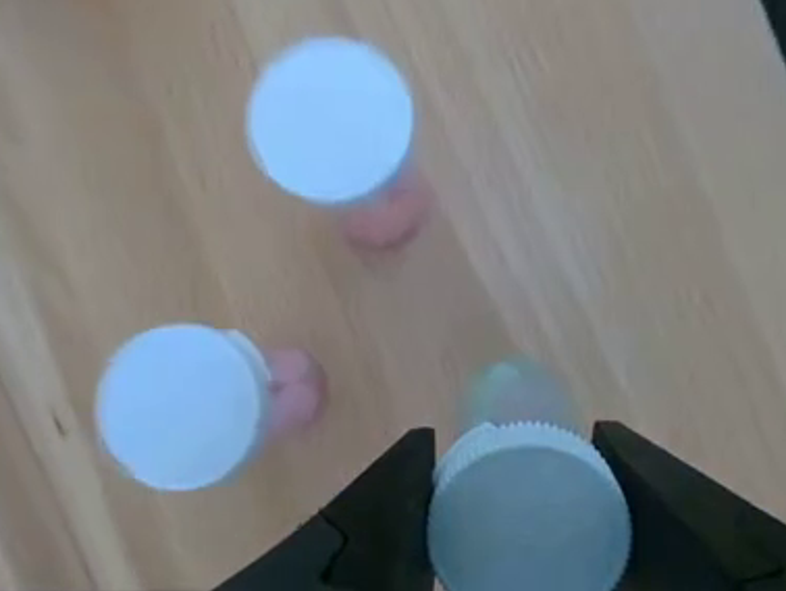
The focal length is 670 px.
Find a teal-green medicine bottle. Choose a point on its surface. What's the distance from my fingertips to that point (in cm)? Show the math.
Where the fingertips would meet: pixel (509, 454), depth ~ 10.9 cm
Teal-green medicine bottle: pixel (527, 523), depth ~ 8.6 cm
Ahead = object depth - fingertip depth = 8.6 - 10.9 = -2.3 cm
Right of the fingertips ~ 0.0 cm
Down from the fingertips ~ 0.5 cm
Total distance = sqrt(ahead**2 + right**2 + down**2) = sqrt((-2.3)**2 + 0.0**2 + 0.5**2) = 2.4 cm
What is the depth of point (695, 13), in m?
0.16
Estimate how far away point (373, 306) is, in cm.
16.4
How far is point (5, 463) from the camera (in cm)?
31.4
